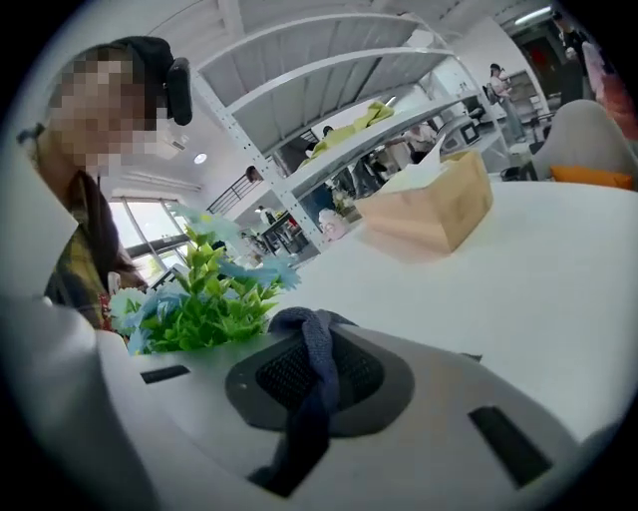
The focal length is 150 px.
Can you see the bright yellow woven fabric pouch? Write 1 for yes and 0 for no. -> 0
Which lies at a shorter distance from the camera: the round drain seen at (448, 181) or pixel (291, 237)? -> Round drain not found.
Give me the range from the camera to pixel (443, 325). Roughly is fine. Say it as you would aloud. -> Ten centimetres.
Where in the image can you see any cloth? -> (317, 344)
